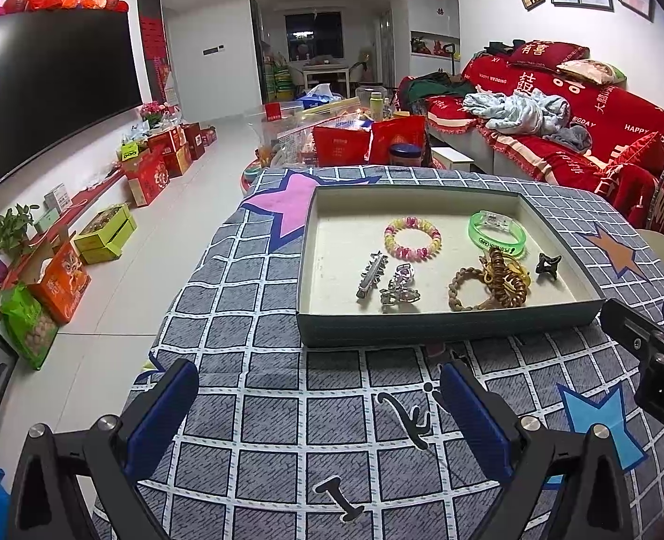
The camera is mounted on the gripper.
depth reading for the spot at (562, 264):
0.254 m
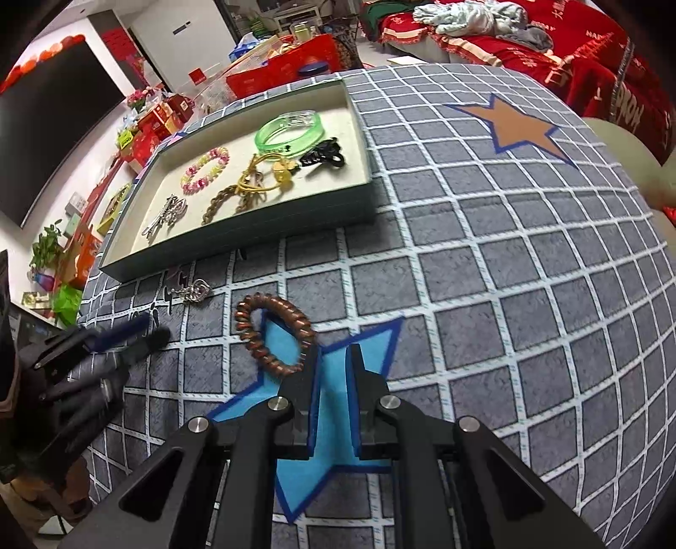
depth reading for the spot at (506, 380):
0.111 m
